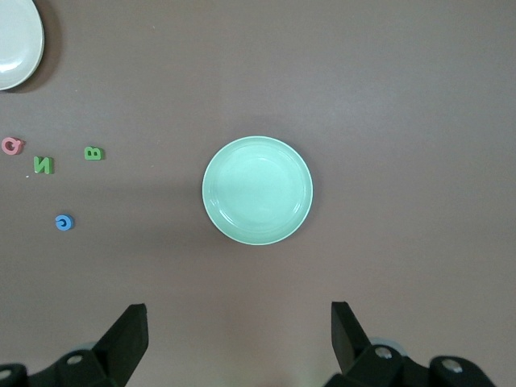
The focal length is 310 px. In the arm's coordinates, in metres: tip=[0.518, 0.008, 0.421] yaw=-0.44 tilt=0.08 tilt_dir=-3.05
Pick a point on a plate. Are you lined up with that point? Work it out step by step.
Plate: at (256, 183)
Where the gripper would land: (267, 191)
Gap right in the image ~ -0.021 m
Gap up in the image ~ 0.016 m
Image right, in the arm's axes = (cos(yaw), sin(yaw)) = (cos(-0.44), sin(-0.44)) = (0.905, -0.426)
Image up, in the arm's axes = (-sin(yaw), cos(yaw)) = (0.426, 0.905)
Move = gap right * image right + gap up * image up = -0.021 * (0.905, -0.426) + 0.016 * (0.426, 0.905) = (-0.012, 0.023) m
New position = tip + move = (0.518, 0.008) + (-0.012, 0.023) = (0.506, 0.031) m
Distance to move = sqrt((-0.012)**2 + 0.023**2) = 0.026 m
Lined up (within 0.02 m)? 0.026 >= 0.02, so no
